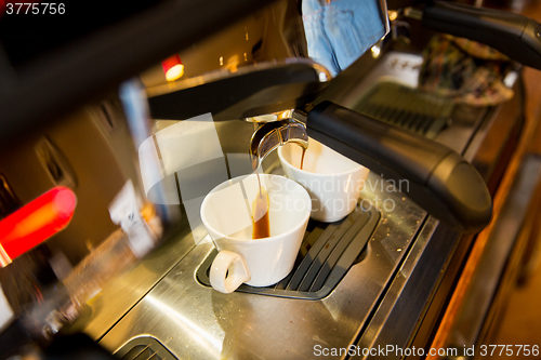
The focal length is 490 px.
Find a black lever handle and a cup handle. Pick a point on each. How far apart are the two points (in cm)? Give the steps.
Black lever handle: at (408, 162), depth ≈ 27.6 cm
Cup handle: at (233, 272), depth ≈ 35.1 cm
Difference in the image plane ≈ 13.1 cm
Depth difference = 35.1 - 27.6 = 7.5 cm
Distance = √(difference in the image plane² + depth difference²) = √(13.1² + 7.5²) = 15.1 cm
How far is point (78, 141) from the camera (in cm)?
28.2
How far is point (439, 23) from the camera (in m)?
0.457
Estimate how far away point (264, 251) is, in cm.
34.4
